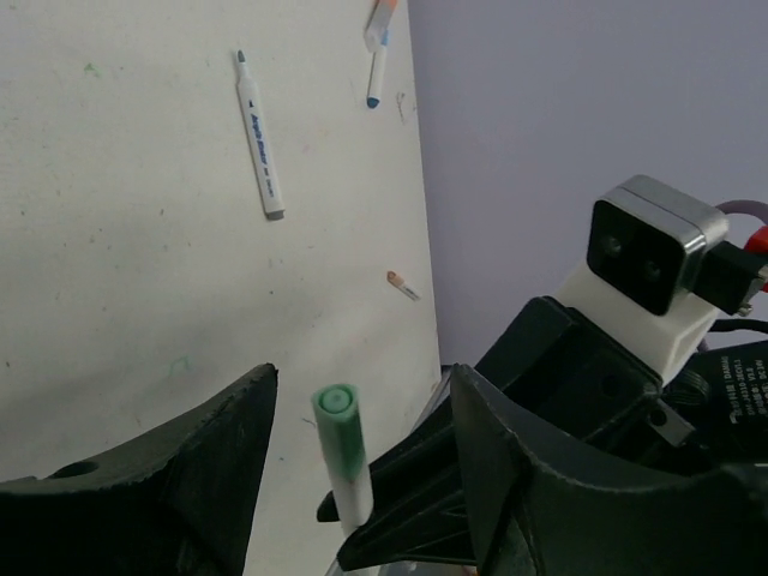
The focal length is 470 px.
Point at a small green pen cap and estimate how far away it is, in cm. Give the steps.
Location: (334, 402)
Edge pixels: (319, 435), (360, 430)
Size in the image = √((360 − 319)² + (435 − 430)²) = 41 px
Real size ≈ 1.1 cm
Depth = focal length × real size ÷ size in the image = 470 × 1.1 ÷ 41 = 12.6 cm
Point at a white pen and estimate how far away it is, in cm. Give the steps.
Location: (246, 87)
Edge pixels: (238, 50), (276, 219)
Size in the image = √((276 − 238)² + (219 − 50)²) = 173 px
Real size ≈ 11.2 cm
Depth = focal length × real size ÷ size in the image = 470 × 11.2 ÷ 173 = 30.4 cm
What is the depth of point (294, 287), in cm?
36.6
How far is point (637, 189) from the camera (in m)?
0.17
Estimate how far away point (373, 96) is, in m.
0.53
